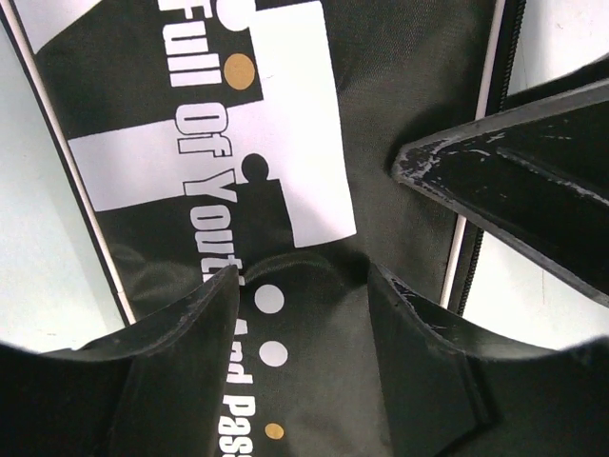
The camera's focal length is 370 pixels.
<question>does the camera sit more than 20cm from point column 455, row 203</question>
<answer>Nope</answer>
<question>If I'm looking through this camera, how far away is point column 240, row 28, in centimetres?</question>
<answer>13cm</answer>
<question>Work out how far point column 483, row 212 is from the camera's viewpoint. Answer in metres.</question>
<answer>0.12m</answer>
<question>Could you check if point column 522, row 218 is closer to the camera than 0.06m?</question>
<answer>Nope</answer>
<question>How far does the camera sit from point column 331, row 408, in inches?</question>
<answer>7in</answer>
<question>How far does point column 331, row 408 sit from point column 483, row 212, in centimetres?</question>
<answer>12cm</answer>
